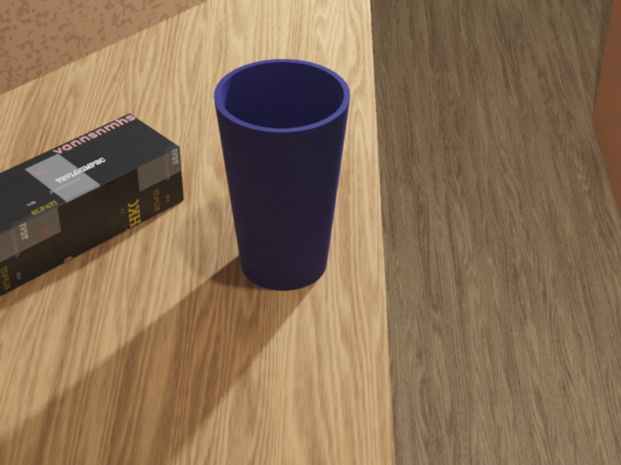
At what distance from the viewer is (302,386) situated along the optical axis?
1.940 feet

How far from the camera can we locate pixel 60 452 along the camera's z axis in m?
0.558

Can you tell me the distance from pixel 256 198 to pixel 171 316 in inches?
3.03

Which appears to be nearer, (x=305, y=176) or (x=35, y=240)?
(x=305, y=176)

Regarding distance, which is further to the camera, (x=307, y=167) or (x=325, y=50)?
(x=325, y=50)

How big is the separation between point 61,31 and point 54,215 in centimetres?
20.4

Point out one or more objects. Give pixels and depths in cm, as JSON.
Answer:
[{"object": "cup", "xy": [282, 166], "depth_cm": 58.6}]

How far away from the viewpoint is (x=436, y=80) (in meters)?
2.576

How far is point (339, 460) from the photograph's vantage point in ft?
1.823

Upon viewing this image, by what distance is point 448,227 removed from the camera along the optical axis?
219.5 cm

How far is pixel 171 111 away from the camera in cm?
77.6

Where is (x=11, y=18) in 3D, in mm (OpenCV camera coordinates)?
(-183, -131, 769)

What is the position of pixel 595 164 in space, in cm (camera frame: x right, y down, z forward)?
(53.2, -12.7, 234.5)

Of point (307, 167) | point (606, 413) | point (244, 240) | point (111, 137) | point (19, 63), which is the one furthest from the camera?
point (606, 413)

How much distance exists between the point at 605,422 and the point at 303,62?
1342 millimetres

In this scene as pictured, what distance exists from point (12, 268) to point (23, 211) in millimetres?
30

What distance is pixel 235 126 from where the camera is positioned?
1.902ft

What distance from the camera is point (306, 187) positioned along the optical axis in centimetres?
59.9
